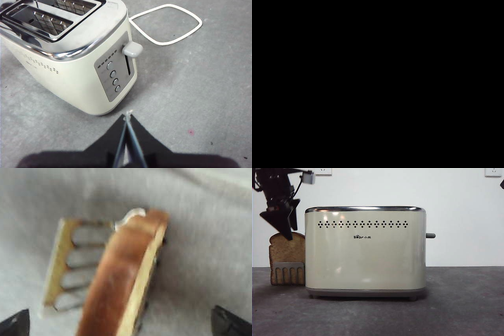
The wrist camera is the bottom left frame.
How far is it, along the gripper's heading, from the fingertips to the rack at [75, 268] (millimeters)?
Approximately 152 millimeters
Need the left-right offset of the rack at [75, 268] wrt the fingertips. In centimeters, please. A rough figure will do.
Left 4 centimeters
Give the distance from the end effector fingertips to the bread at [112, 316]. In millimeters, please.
Approximately 5 millimeters
